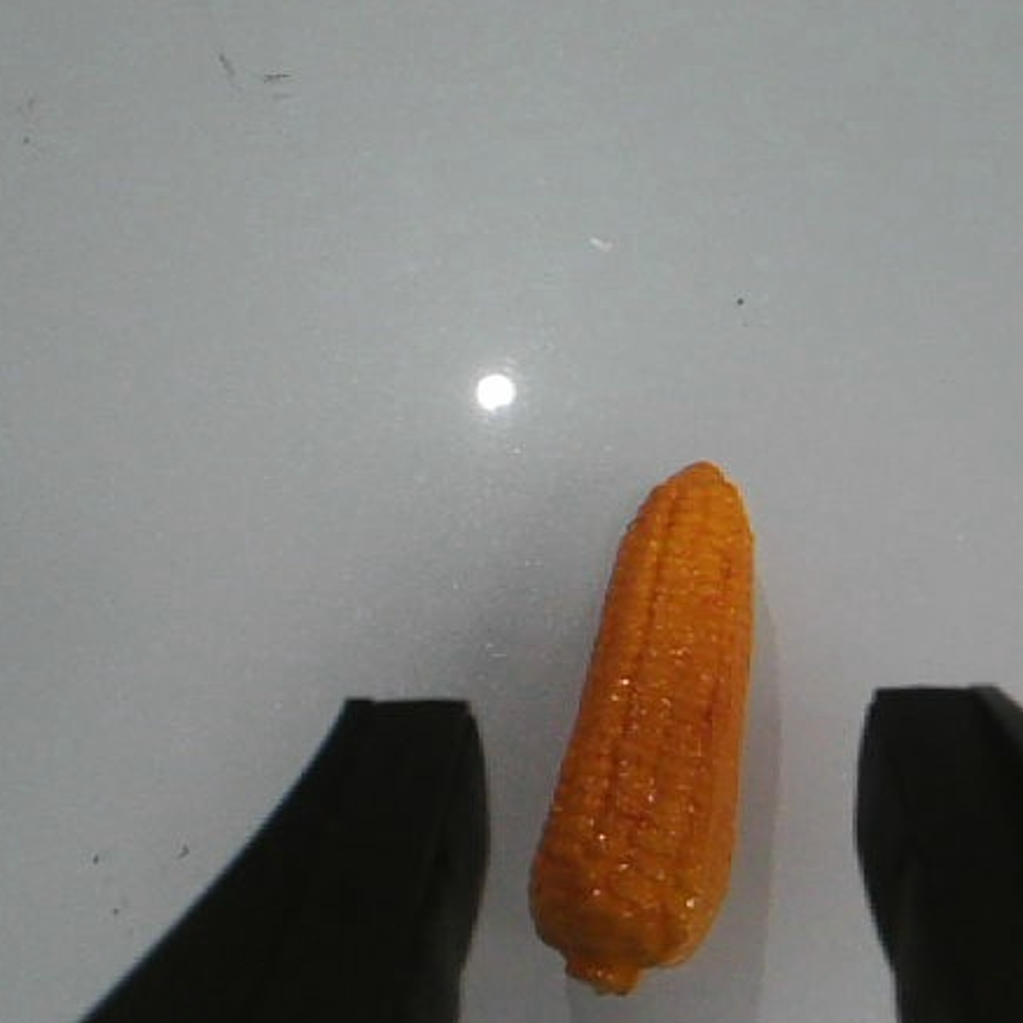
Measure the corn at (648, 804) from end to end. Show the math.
Physical size ≈ 13.1 cm
Opposite edges: (599, 988), (734, 487)
Apparent size = √((734 − 599)² + (988 − 487)²) = 519 px
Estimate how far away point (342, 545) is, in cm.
34.8
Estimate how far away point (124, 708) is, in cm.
32.6
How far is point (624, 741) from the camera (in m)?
0.268
